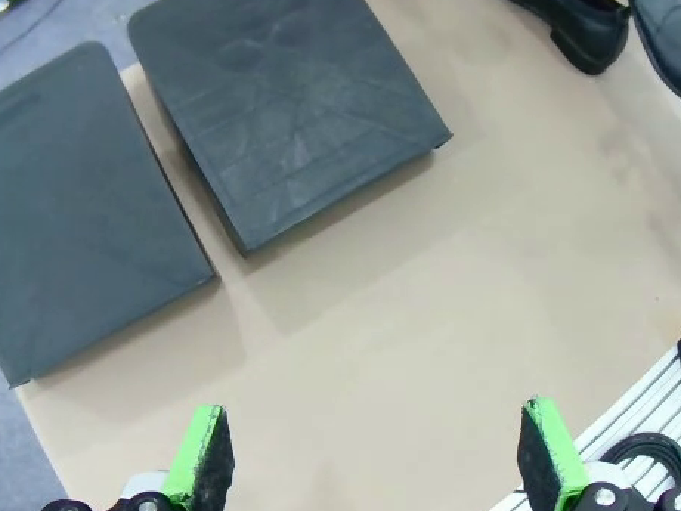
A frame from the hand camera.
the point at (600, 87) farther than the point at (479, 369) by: 99 millimeters.
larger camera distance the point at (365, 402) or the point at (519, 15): The point at (519, 15).
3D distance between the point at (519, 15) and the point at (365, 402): 498 millimeters.
